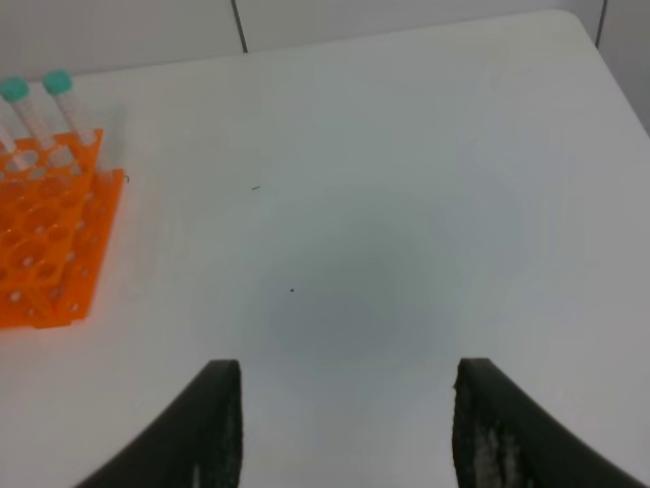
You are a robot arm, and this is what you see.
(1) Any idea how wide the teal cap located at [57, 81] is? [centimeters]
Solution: About 2.1 centimeters
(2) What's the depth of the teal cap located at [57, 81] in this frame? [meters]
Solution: About 0.481 meters
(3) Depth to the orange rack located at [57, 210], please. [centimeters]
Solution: About 47.7 centimeters
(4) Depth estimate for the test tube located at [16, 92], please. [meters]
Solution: About 0.482 meters
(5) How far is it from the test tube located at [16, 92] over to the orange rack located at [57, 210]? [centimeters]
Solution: About 9.9 centimeters
